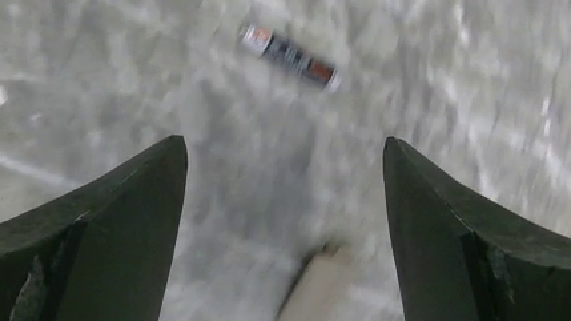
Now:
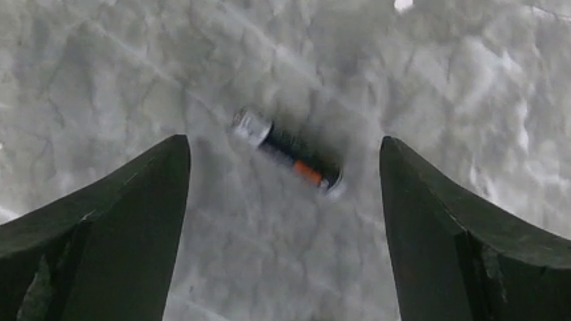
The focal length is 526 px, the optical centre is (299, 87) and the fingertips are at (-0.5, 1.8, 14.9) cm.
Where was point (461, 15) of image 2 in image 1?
out of view
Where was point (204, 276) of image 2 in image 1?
[223, 207]
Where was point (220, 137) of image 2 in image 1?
[218, 77]
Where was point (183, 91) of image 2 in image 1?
[182, 41]
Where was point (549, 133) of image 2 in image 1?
[483, 28]
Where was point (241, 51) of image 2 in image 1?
out of view
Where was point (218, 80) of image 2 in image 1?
[210, 26]
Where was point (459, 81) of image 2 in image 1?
out of view
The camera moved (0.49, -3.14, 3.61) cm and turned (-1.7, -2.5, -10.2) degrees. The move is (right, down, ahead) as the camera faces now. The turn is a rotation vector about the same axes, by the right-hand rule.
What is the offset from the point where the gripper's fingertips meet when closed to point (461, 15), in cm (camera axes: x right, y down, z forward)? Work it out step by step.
Match in image 1: out of view, so can't triangulate
Depth by eye ≈ 15.5 cm
Right of the camera = (x − centre x) × depth ÷ focal length = (461 − 299) × 15.5 ÷ 526 = 4.8 cm
Down from the camera = (y − centre y) × depth ÷ focal length = (15 − 87) × 15.5 ÷ 526 = -2.1 cm
From the fingertips = (right, down, depth) − fingertips = (4.8, -2.1, 15.5) − (-0.5, 1.8, 14.9) = (5.3, -3.9, 0.6) cm
Between the fingers? no
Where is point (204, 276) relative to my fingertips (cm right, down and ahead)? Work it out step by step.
Match in image 1: (223, 207)
Lens distortion: small
Without the rotation = (223, 207) rotated by (1.7, 2.5, 10.2) degrees = (228, 177)
Parallax in y = 177 − 276 = -99 px
Pixels from centre = 177 − 87 = 90 px
Depth = (focal length × move down − pixels from centre × move ahead) ÷ parallax = (526 × (-3.14) − 90 × 3.61) ÷ (-99) = (-1651.64 − 324.9) ÷ (-99) = -1976.54 ÷ (-99) = 20.0 cm
Right of the camera = (x − centre x) × depth ÷ focal length = (204 − 299) × 20.0 ÷ 526 = -3.6 cm
Down from the camera = (y − centre y) × depth ÷ focal length = (276 − 87) × 20.0 ÷ 526 = 7.2 cm
From the fingertips = (right, down, depth) − fingertips = (-3.6, 7.2, 20.0) − (-0.5, 1.8, 14.9) = (-3.1, 5.4, 5.1) cm
Between the fingers? no
